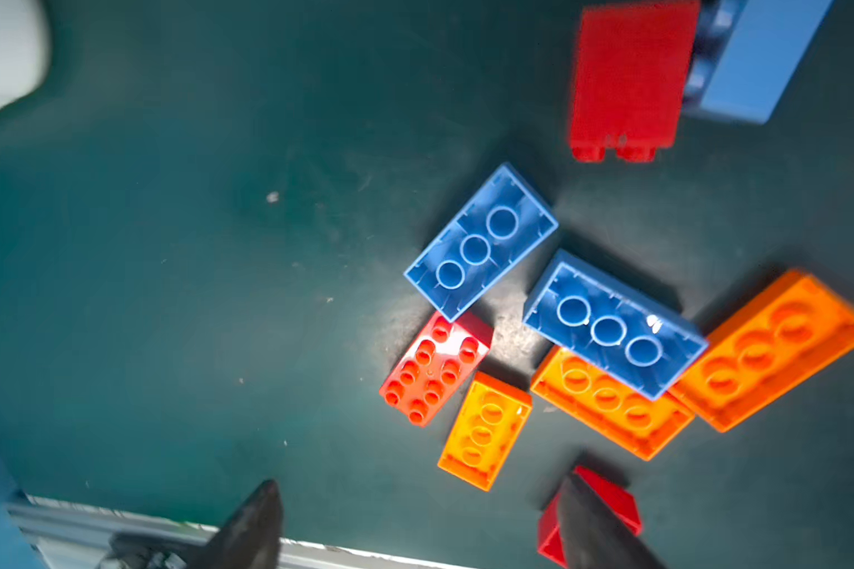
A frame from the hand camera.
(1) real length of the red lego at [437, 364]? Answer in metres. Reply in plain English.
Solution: Physically, the red lego at [437, 364] is about 0.064 metres in length.
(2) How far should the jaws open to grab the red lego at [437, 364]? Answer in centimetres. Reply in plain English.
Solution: The red lego at [437, 364] has a width of 3.0 centimetres.
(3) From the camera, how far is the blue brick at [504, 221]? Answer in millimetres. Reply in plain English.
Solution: The z-distance from the camera to the blue brick at [504, 221] is 158 millimetres.
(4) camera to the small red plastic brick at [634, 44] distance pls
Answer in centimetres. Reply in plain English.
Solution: The small red plastic brick at [634, 44] is at a depth of 11.8 centimetres.
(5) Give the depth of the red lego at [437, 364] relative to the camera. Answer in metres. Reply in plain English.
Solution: The red lego at [437, 364] lies at roughly 0.189 metres from the camera.
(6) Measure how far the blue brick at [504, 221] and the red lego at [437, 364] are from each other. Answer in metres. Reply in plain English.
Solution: The estimated distance from the red lego at [437, 364] to the blue brick at [504, 221] is 0.074 metres.
